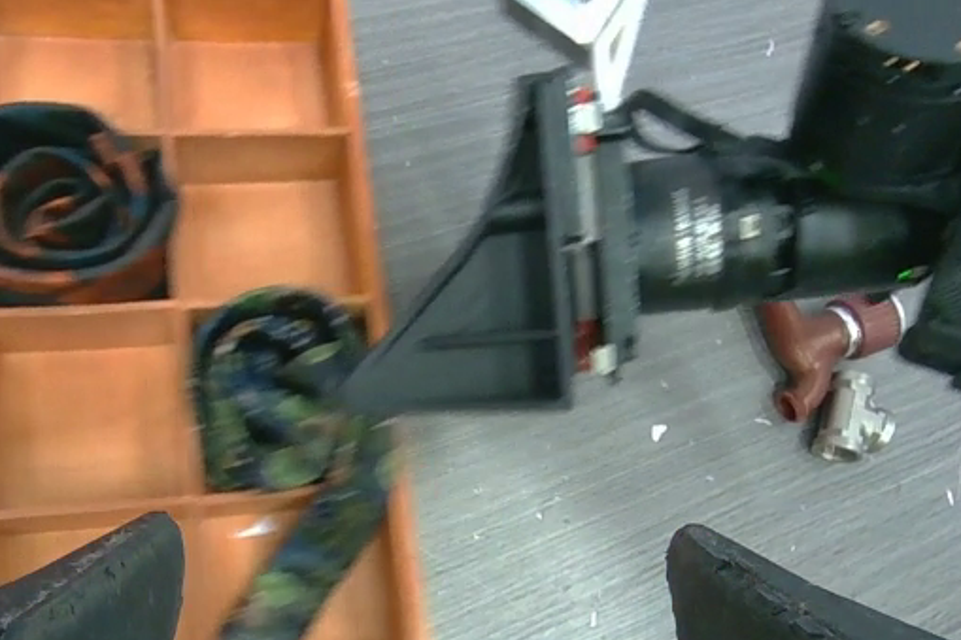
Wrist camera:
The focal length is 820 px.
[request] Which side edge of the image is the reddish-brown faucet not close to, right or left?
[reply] left
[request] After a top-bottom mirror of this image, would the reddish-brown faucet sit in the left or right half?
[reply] right
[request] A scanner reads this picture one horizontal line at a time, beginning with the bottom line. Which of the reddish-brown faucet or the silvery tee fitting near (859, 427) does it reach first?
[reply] the silvery tee fitting
